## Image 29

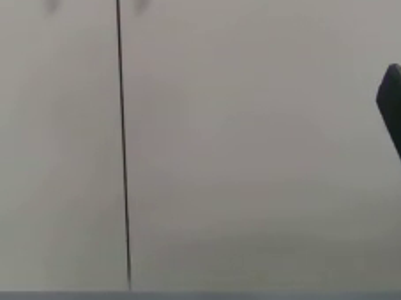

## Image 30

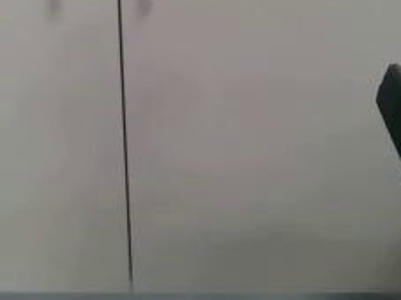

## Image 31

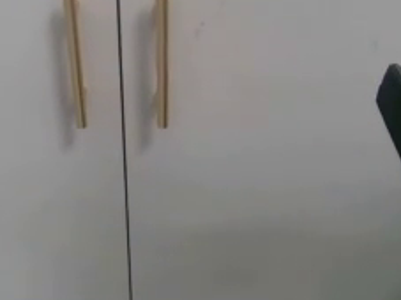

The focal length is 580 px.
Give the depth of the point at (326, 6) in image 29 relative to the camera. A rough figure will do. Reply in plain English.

The depth of the point at (326, 6) in image 29 is 553 mm.

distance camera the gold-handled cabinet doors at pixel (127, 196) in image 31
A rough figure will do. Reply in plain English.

The range from the camera to the gold-handled cabinet doors at pixel (127, 196) in image 31 is 680 mm.

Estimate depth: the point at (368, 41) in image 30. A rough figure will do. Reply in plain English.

From the lens, the point at (368, 41) in image 30 is about 576 mm away.

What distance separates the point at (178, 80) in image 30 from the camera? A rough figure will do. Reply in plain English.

The image puts the point at (178, 80) in image 30 at a depth of 584 mm.

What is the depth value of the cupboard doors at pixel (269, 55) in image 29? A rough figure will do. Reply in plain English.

The distance between the lens and the cupboard doors at pixel (269, 55) in image 29 is 581 mm.

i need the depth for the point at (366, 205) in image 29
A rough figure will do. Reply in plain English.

The point at (366, 205) in image 29 has a depth from the camera of 719 mm.

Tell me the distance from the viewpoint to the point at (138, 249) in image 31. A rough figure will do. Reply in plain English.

Judging by eye, the point at (138, 249) in image 31 is 737 mm from the camera.

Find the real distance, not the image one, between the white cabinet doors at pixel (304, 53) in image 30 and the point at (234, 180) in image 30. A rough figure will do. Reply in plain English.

Measured point to point, the white cabinet doors at pixel (304, 53) in image 30 and the point at (234, 180) in image 30 are 175 mm apart.

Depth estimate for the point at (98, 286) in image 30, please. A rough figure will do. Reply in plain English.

Along the camera's viewing axis, the point at (98, 286) in image 30 is 774 mm out.

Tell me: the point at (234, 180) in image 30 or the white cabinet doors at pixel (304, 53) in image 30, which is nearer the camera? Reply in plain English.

Out of the point at (234, 180) in image 30 and the white cabinet doors at pixel (304, 53) in image 30, closest to the camera is the white cabinet doors at pixel (304, 53) in image 30.

